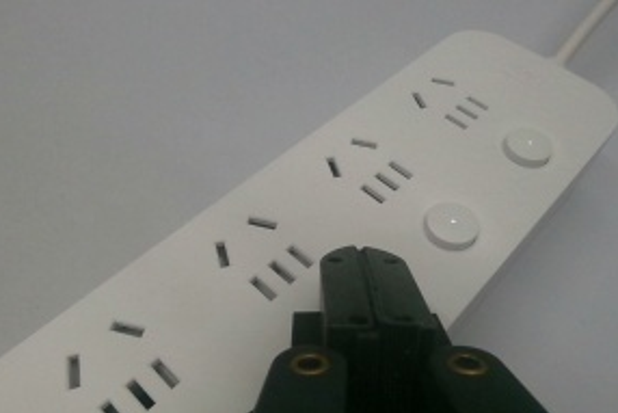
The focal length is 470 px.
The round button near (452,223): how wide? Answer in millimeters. About 14 mm.
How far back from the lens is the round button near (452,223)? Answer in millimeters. About 126 mm.
